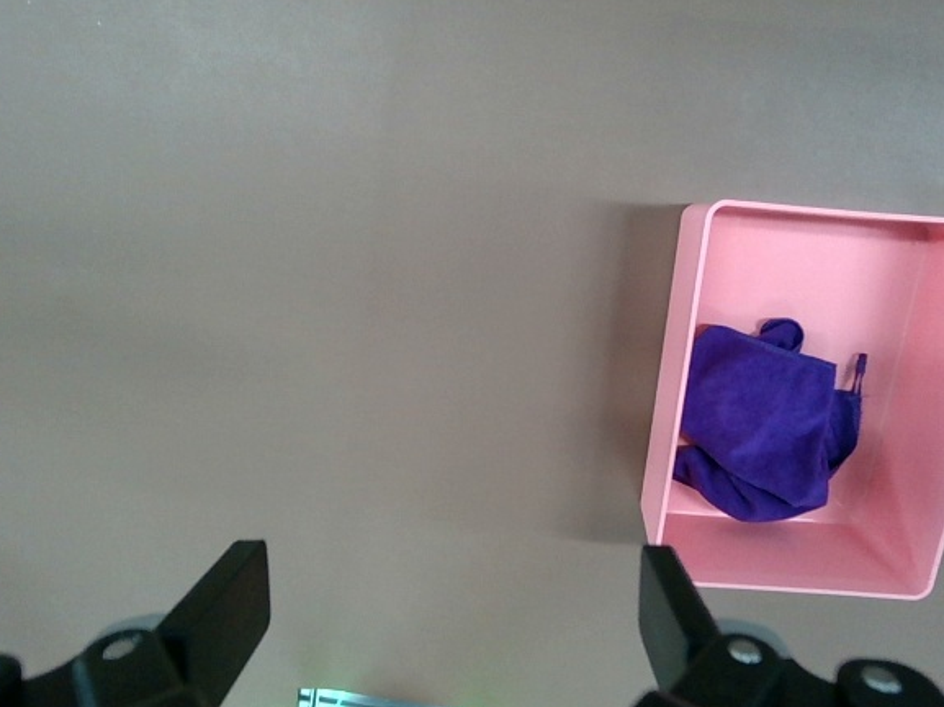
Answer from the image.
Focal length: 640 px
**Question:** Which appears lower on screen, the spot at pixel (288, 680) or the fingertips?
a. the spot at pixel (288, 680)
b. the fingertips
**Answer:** a

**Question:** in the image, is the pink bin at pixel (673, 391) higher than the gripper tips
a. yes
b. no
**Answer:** a

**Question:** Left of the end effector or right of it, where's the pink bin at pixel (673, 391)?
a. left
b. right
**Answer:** b

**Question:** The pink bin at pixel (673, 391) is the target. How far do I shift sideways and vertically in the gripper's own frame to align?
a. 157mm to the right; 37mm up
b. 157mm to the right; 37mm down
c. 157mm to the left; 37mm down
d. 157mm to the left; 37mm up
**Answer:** b

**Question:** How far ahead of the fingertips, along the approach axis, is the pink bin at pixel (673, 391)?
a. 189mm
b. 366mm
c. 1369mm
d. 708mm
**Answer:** b

